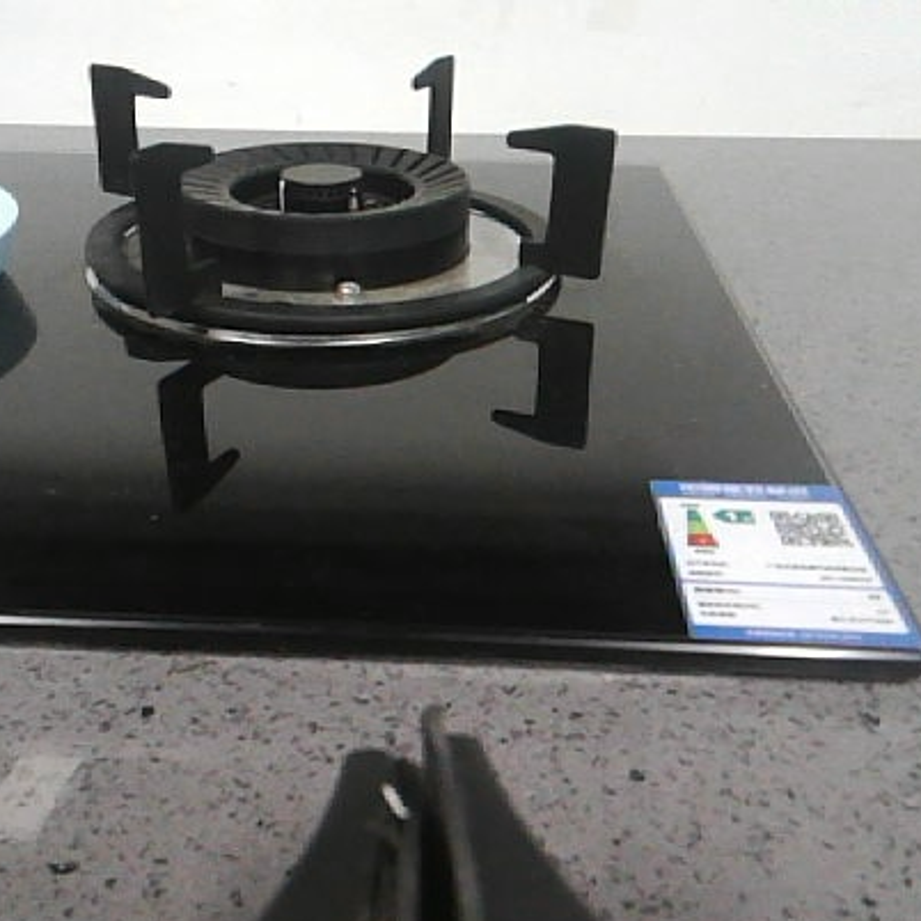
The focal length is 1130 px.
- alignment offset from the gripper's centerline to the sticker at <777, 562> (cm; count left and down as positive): -8.1, 2.6
